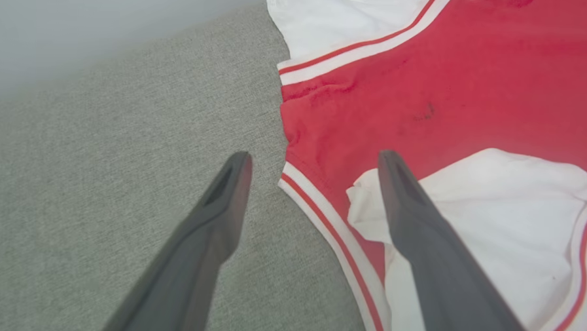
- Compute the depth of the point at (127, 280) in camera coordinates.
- 19.6 cm
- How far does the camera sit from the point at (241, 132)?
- 22.9 cm
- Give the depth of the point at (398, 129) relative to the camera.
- 21.0 cm
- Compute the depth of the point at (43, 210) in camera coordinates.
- 22.8 cm
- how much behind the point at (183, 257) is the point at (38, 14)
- 33.5 cm
